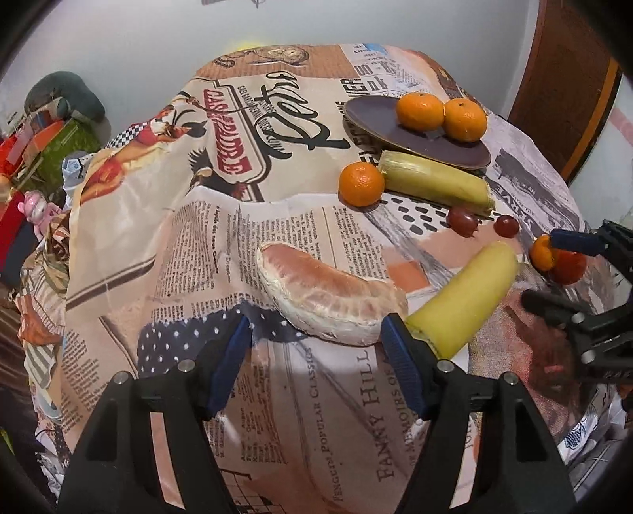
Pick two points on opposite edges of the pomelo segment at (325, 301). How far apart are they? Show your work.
Actual span ≈ 4.3 cm
Opposite edges: (313, 336), (337, 268)
Span in pixels = sqrt((337 - 313)^2 + (336 - 268)^2) = 72 px
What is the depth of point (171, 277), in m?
0.154
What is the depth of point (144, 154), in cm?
19.8
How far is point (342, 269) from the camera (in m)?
0.160
